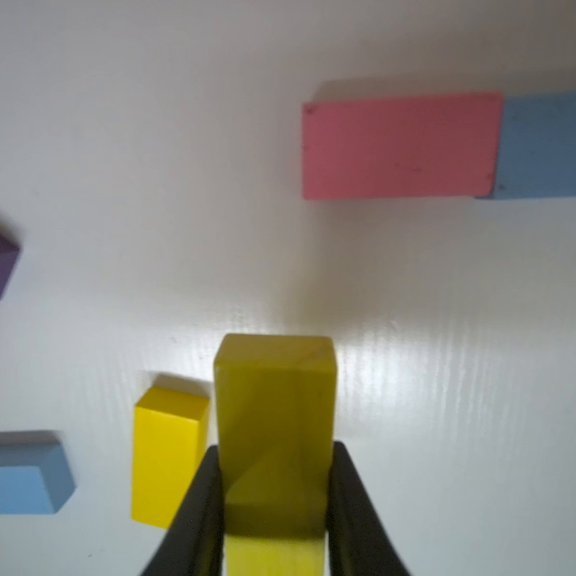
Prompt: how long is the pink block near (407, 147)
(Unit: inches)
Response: 2.4 inches.

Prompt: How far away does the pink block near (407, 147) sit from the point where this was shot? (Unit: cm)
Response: 10.6 centimeters.

